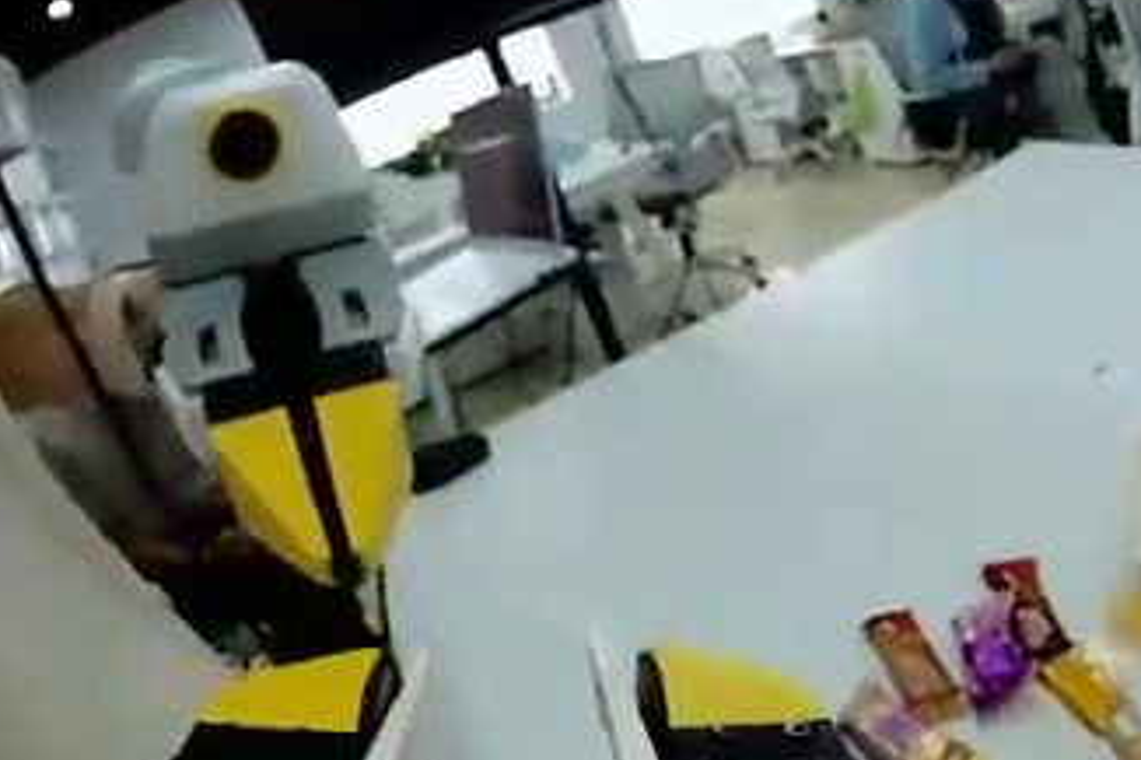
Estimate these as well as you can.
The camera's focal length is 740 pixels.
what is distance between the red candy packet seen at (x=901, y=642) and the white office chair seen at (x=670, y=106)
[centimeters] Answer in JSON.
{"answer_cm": 303.9}

